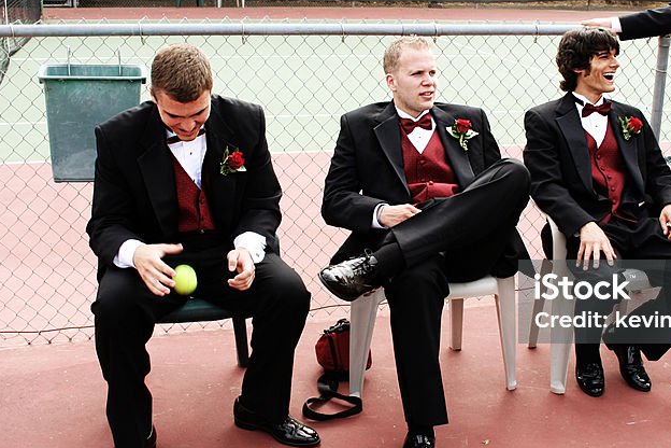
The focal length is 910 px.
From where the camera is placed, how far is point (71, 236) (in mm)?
5841

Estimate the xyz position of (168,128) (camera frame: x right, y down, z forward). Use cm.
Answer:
(-62, -36, 345)

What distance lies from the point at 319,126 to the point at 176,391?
206 inches

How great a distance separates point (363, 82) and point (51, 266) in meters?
5.96

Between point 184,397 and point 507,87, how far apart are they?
25.5ft

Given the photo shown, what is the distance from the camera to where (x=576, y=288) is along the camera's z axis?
3.82 meters

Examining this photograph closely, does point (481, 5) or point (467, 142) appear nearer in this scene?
point (467, 142)

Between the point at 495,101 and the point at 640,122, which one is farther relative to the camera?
the point at 495,101

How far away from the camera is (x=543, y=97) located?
1033 centimetres

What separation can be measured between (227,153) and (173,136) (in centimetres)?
21

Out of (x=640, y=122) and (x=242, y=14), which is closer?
(x=640, y=122)

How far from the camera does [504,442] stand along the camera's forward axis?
350 cm

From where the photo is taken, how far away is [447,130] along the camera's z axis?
3.87 meters

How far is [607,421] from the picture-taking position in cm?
363

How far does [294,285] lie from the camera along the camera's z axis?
3363mm

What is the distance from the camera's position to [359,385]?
377cm

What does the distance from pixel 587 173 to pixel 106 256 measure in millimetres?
1995

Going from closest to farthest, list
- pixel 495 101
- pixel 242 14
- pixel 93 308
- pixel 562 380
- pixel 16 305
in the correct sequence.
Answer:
pixel 93 308 → pixel 562 380 → pixel 16 305 → pixel 495 101 → pixel 242 14

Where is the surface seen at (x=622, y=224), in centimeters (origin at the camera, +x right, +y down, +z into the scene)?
(123, 0, 384)

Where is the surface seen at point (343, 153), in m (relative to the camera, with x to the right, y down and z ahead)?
(0.04, -0.30, 3.84)

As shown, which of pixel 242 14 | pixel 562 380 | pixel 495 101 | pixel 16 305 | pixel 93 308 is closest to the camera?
pixel 93 308

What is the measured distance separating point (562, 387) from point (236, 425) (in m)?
1.36

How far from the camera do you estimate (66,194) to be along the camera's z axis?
21.6 ft
